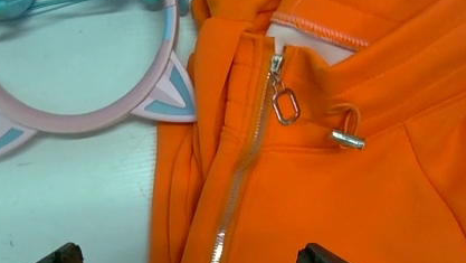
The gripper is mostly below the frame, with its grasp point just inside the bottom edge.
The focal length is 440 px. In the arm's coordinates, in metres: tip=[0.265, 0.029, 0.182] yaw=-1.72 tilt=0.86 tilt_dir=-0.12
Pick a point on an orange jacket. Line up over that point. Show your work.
Orange jacket: at (428, 208)
Spot straight below the gripper: (198, 221)
Gap right in the image: about 0.156 m
Gap up in the image: about 0.008 m
Image right, in the arm's axes = (cos(yaw), sin(yaw)) = (cos(-1.72), sin(-1.72)) = (-0.149, -0.989)
Image up, in the arm's axes = (-sin(yaw), cos(yaw)) = (0.989, -0.149)
Move = gap right * image right + gap up * image up = 0.156 * (-0.149, -0.989) + 0.008 * (0.989, -0.149) = (-0.015, -0.155) m
Target = tip + move = (0.265, 0.029) + (-0.015, -0.155) = (0.250, -0.126) m
Length of the move = sqrt((-0.015)^2 + (-0.155)^2) = 0.156 m
Lined up to begin with (within 0.02 m)? 0.156 >= 0.02, so no
